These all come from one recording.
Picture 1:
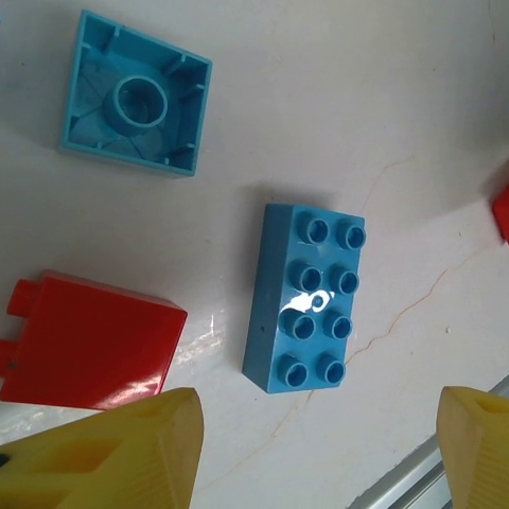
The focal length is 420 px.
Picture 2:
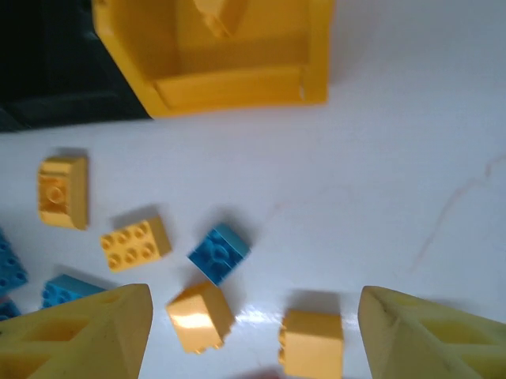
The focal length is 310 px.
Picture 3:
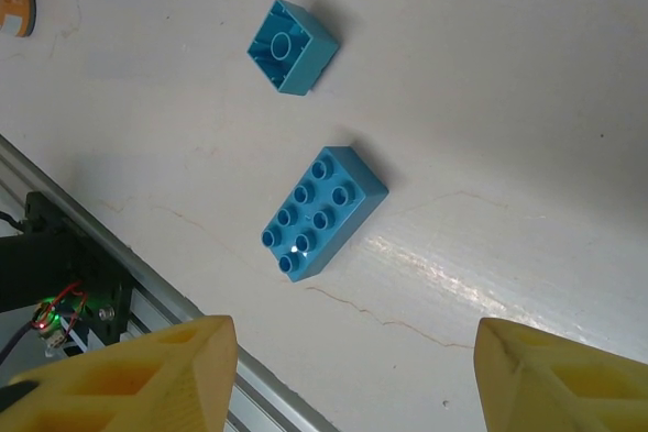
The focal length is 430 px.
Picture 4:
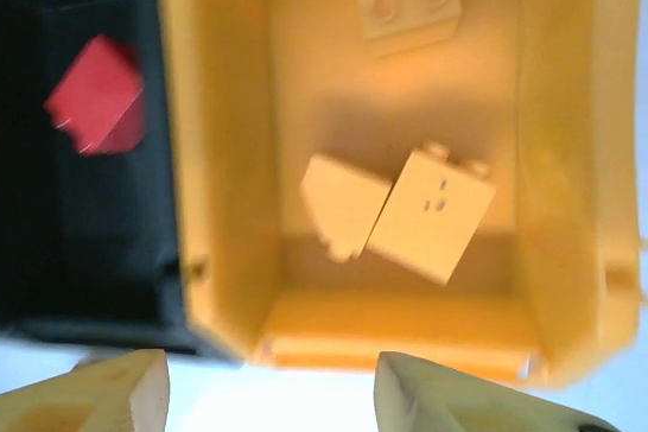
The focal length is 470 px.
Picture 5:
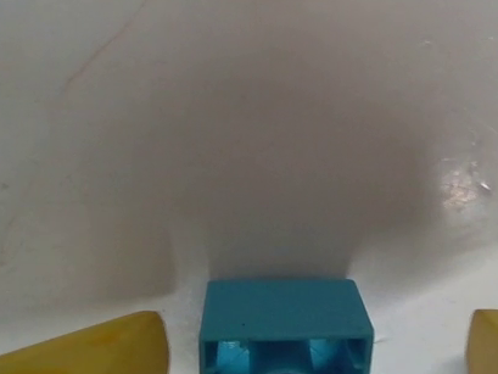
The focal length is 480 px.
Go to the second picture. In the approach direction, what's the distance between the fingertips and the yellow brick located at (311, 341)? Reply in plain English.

6.8 cm along the approach axis.

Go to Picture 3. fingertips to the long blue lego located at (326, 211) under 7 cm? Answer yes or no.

no

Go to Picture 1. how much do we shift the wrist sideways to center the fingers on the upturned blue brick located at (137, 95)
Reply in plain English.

Best guess: 4.7 cm to the left.

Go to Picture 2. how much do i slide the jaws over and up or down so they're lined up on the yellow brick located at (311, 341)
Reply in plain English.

Move 3.7 cm to the right and 10.9 cm down.

